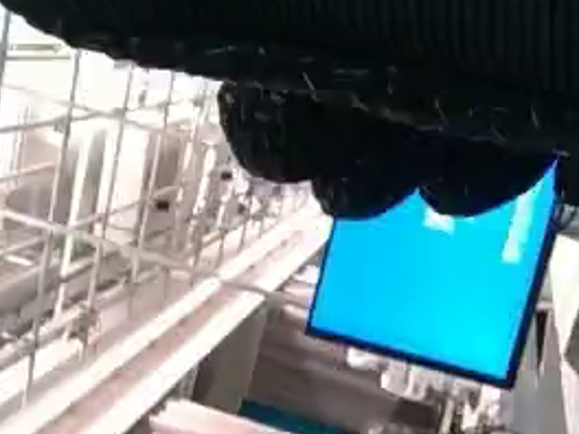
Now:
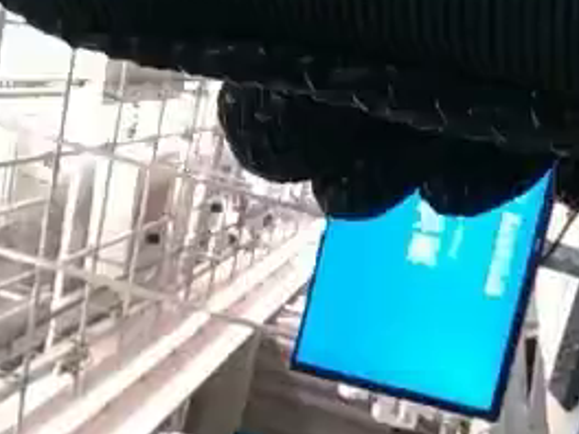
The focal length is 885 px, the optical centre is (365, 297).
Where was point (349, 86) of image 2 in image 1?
on the gripper
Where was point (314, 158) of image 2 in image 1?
on the gripper
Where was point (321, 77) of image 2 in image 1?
on the gripper
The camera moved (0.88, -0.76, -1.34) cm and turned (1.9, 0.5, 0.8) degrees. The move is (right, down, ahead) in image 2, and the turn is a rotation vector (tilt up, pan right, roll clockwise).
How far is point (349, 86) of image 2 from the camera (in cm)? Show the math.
Same point in image 1: it moves with the camera, so can't triangulate
Depth by eye ≈ 7.3 cm
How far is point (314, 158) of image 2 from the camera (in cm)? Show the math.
Same point in image 1: it moves with the camera, so can't triangulate
Depth by eye ≈ 10.5 cm
